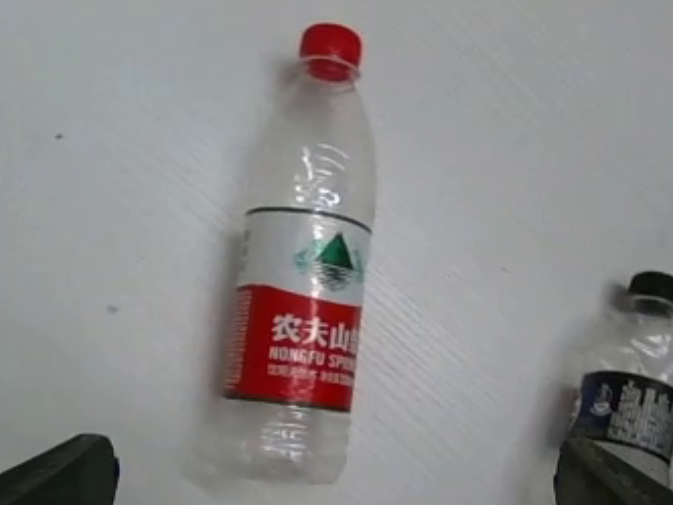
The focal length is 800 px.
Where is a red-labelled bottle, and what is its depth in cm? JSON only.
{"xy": [301, 286], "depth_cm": 36.3}
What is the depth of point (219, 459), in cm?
41.2
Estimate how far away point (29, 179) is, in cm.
39.1
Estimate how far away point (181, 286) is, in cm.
40.9
